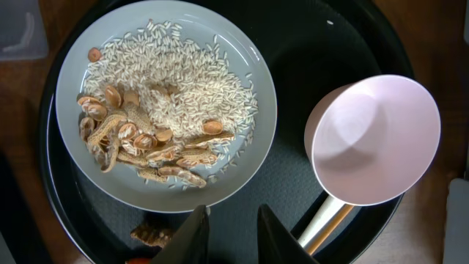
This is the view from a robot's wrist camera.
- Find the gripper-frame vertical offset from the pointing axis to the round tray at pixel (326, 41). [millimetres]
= 51 up
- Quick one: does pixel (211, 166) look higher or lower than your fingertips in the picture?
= higher
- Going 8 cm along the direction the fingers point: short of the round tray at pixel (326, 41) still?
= yes
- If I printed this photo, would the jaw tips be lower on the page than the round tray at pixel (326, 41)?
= yes
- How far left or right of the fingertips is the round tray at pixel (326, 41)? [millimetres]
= 88 to the right
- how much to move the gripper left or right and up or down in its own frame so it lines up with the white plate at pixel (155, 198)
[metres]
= 0.078 to the left, 0.090 down
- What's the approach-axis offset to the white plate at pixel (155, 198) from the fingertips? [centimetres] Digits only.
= 11.2
